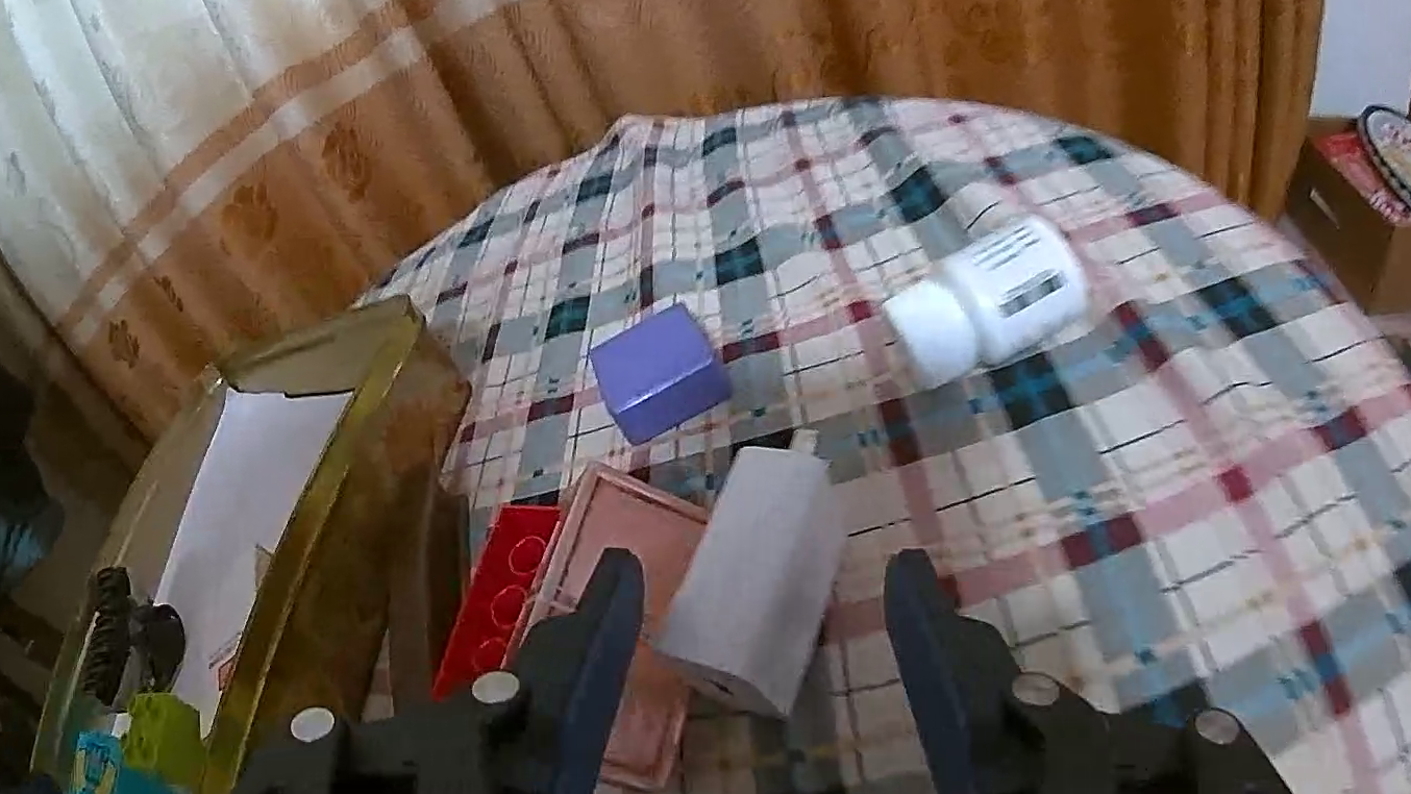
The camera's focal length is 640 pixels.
[request] How far from the camera would you say the plaid cloth seen at (1207, 497) is?
A. 27.2 cm B. 12.9 cm C. 57.6 cm D. 121.9 cm
[reply] B. 12.9 cm
[request] How far do you reckon the purple cube seen at (662, 374) is from the pink case seen at (610, 511)?
A. 27.0 cm B. 6.2 cm C. 13.0 cm D. 56.4 cm
[reply] B. 6.2 cm
[request] gripper aperture needed for the purple cube seen at (662, 374)?
A. 3.9 cm B. 8.0 cm C. 34.0 cm D. 16.5 cm
[reply] A. 3.9 cm
[request] What depth does the camera see the purple cube seen at (662, 374) at?
A. 20.1 cm B. 9.2 cm
[reply] A. 20.1 cm
